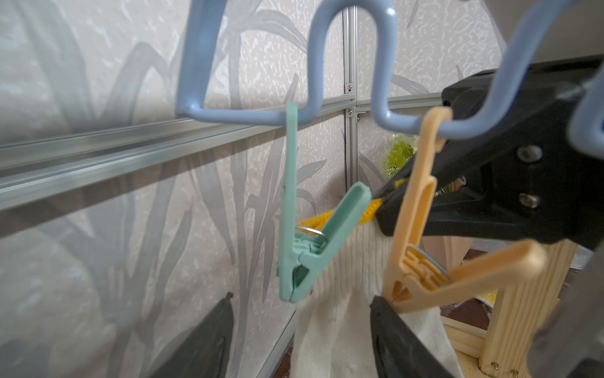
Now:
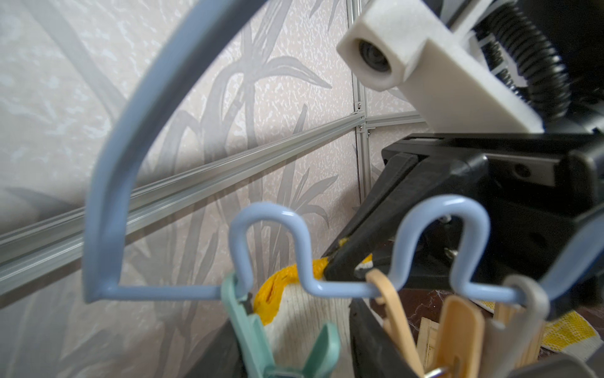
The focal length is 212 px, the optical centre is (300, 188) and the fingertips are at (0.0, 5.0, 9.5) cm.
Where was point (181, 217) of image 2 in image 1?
[141, 186]
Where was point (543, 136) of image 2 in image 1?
out of view
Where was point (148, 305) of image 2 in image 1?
[91, 302]
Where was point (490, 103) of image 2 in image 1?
out of view
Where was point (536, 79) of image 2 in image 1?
out of view
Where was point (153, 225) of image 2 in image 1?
[102, 190]
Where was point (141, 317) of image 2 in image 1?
[79, 320]
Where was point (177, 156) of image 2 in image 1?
[136, 103]
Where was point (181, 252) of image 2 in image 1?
[141, 232]
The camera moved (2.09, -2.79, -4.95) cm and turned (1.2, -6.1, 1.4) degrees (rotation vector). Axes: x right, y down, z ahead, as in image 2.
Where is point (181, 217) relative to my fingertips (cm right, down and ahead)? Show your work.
Match in image 1: (141, 186)
Lens distortion: small, but non-square pixels can throw off triangulation
Depth ~ 26.7 cm
Right of the camera ~ -15.1 cm
Down from the camera ~ 3.4 cm
Offset = (right, down, depth) - fingertips = (-15.1, 3.4, 26.7) - (0.0, 5.0, 9.5) = (-15.1, -1.6, 17.2) cm
Between the fingers? no
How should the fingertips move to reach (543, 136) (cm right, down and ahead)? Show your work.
Match in image 1: out of view, so can't triangulate
Depth ~ 8.3 cm
Right of the camera ~ 9.6 cm
Down from the camera ~ -1.9 cm
Offset = (right, down, depth) - fingertips = (9.6, -1.9, 8.3) - (0.0, 5.0, 9.5) = (9.6, -6.9, -1.2) cm
Between the fingers? no
